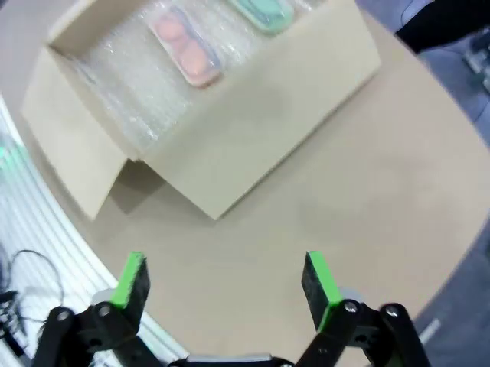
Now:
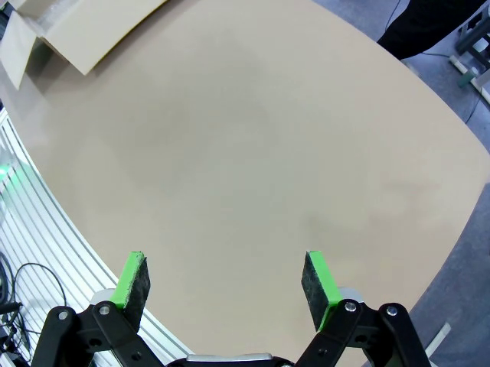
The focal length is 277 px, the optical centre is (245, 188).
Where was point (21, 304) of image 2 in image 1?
[17, 292]
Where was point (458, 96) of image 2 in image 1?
[468, 95]
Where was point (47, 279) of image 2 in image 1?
[43, 267]
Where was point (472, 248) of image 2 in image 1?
hidden
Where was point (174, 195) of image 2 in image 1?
[183, 198]
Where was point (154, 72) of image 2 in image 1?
[164, 58]
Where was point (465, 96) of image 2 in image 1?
[475, 96]
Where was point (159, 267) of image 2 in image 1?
[165, 273]
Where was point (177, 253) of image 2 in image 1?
[184, 259]
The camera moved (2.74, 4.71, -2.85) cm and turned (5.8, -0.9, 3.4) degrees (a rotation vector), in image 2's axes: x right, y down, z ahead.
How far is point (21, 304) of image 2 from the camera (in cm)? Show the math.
In image 1: (17, 292)
Lens distortion: too large to triangulate
Depth by eye ≈ 51.9 cm
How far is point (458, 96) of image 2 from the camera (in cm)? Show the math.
In image 1: (468, 95)
Lens distortion: too large to triangulate
Depth by eye ≈ 127.8 cm
